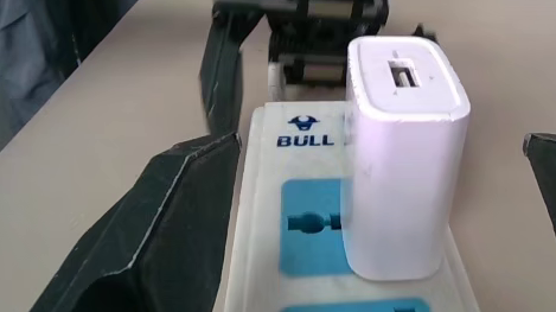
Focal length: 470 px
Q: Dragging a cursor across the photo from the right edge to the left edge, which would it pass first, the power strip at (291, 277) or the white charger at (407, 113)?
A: The white charger.
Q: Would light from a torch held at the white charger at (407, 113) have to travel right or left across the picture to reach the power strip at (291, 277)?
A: Left.
